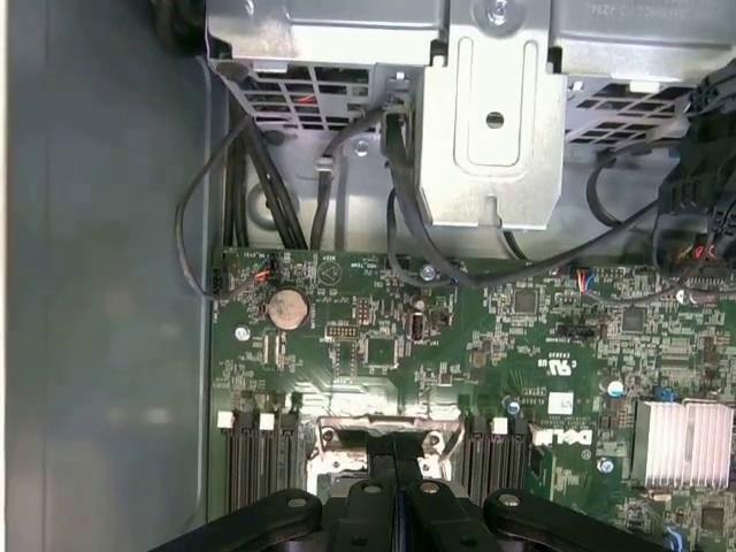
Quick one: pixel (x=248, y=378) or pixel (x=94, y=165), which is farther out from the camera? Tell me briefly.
Pixel (x=248, y=378) is the farther one.
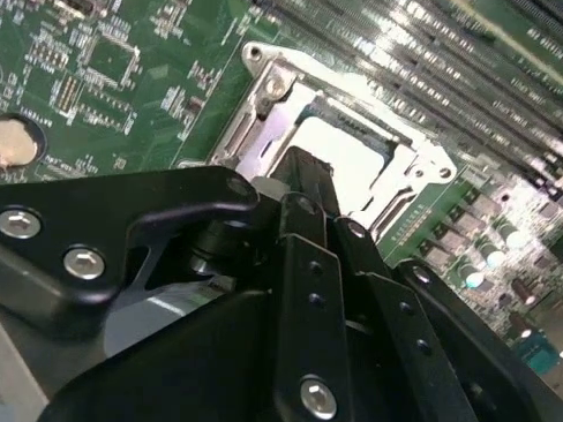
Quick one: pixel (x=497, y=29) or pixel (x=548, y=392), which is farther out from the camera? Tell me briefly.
Pixel (x=497, y=29) is the farther one.
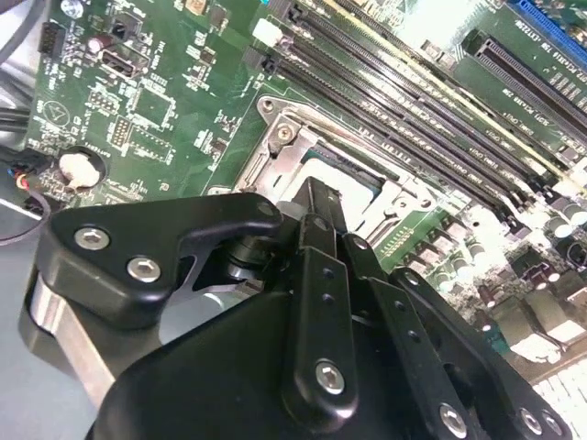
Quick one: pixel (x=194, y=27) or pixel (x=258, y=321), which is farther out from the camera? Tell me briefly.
Pixel (x=194, y=27) is the farther one.
